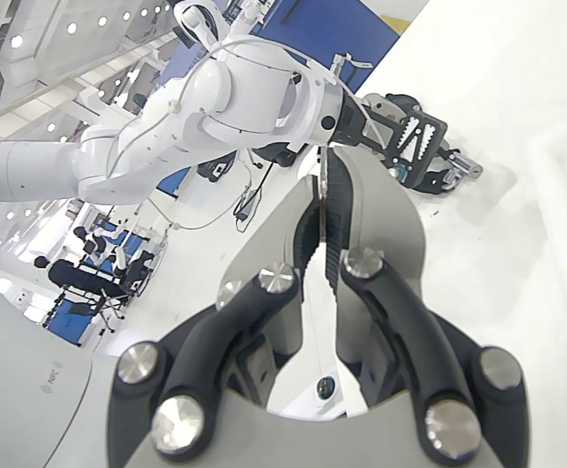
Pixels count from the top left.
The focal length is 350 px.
Operator: Estimate depth: the surface at column 498, row 28.
Robot: Roughly 44.1 centimetres.
Operator: Depth of the surface at column 308, row 32 from the viewer?
Robot: Its depth is about 166.3 centimetres.
Operator: distance camera the surface at column 502, row 185
Robot: It's about 35.4 centimetres away.
Operator: Camera-to-surface at column 147, row 140 range?
Robot: It's roughly 40.9 centimetres from the lens.
Operator: The surface at column 211, row 110 is how far from the camera?
Robot: About 34.5 centimetres.
Operator: distance camera the surface at column 471, row 249
Robot: It's roughly 36.2 centimetres from the lens.
